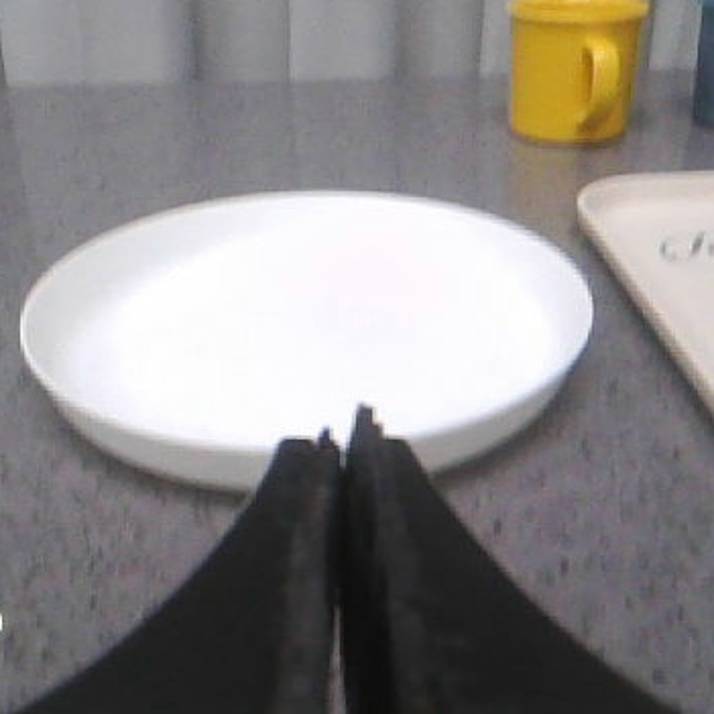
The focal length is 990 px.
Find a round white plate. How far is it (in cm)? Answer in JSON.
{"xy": [220, 328], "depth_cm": 36.1}
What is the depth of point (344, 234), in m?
0.423
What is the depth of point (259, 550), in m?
0.091
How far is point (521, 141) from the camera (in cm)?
57.4
